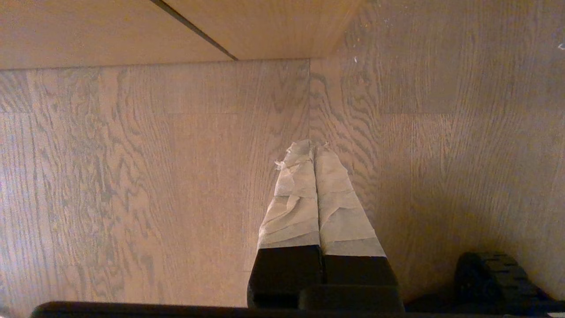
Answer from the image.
Input: How far is the point at 530,243 from me, looking through this camera?
a: 0.56 meters
b: 1.08 meters
Output: a: 0.56 meters
Input: What's the camera's distance to the point at 45,176?
a: 0.94 meters
b: 0.58 meters
c: 0.36 meters
d: 1.52 meters
Output: b: 0.58 meters
Input: what depth is the point at 27,167 at
a: 0.13 meters
b: 0.27 meters
c: 0.57 meters
Output: c: 0.57 meters
